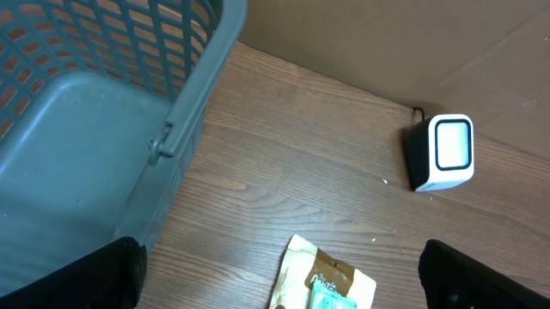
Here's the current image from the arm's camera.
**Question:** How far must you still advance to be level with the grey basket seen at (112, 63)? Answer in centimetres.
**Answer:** Something like 33.3 cm.

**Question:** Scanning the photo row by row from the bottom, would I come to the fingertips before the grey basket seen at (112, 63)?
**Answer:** Yes.

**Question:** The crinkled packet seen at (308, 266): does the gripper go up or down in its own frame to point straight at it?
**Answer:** It's down.

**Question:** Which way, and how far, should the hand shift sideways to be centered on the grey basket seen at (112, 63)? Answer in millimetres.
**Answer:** About 230 mm to the left, I think.

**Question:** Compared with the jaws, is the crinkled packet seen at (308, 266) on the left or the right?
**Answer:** Right for the crinkled packet seen at (308, 266).

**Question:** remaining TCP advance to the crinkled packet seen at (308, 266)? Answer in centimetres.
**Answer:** Approx. 23.0 cm.

